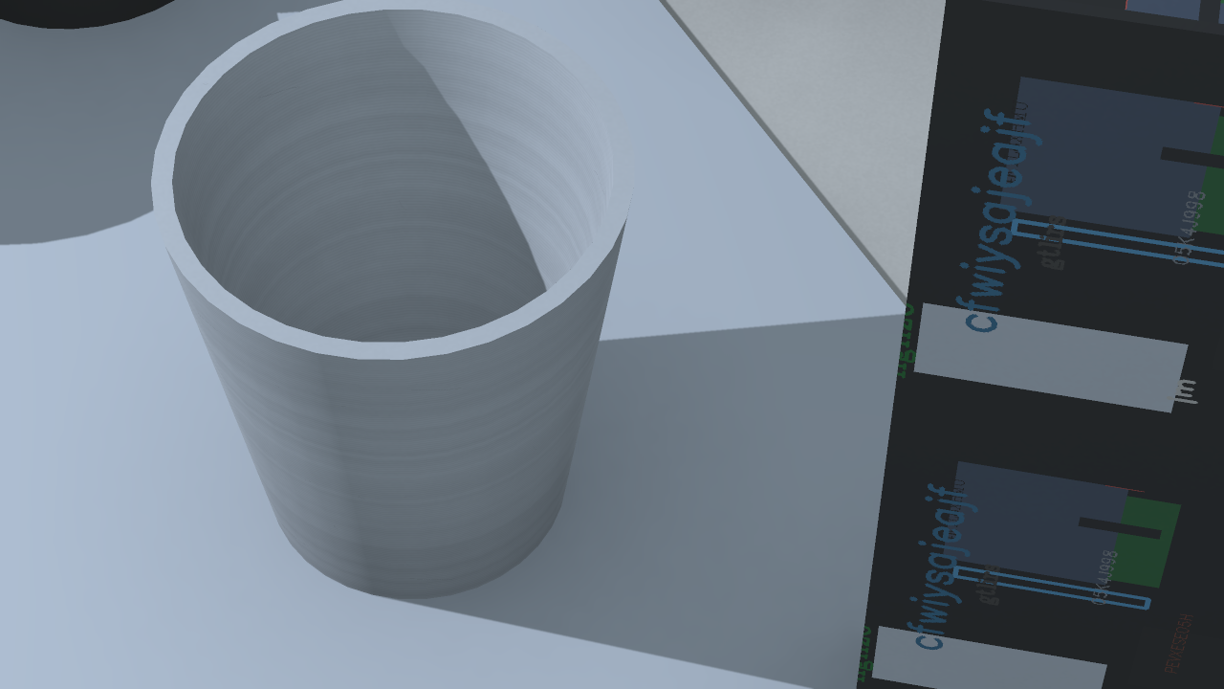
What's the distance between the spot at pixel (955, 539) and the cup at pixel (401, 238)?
roughly 12.9 cm
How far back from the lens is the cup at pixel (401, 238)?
About 48.3 cm from the camera.
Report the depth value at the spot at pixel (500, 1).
55.7 cm from the camera.
